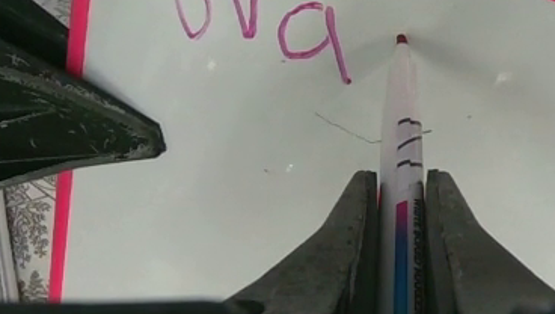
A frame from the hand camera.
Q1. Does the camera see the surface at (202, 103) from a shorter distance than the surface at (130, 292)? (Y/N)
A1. Y

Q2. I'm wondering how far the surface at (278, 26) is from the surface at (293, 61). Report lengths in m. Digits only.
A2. 0.012

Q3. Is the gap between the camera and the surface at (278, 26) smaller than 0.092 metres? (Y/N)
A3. N

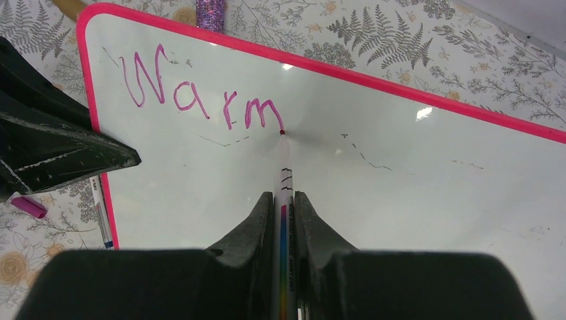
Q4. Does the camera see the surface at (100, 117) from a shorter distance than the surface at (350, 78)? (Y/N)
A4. N

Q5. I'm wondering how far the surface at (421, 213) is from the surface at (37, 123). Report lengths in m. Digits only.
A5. 0.273

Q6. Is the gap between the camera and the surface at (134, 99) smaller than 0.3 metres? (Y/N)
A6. Y

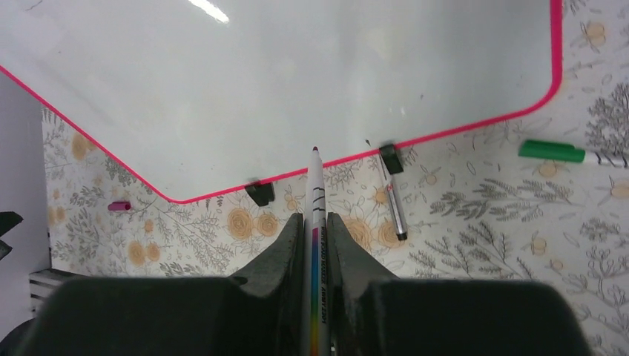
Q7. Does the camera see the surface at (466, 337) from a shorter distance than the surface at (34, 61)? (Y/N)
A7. Y

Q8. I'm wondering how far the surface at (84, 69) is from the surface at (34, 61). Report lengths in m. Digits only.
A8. 0.045

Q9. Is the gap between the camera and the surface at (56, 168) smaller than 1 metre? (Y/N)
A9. Y

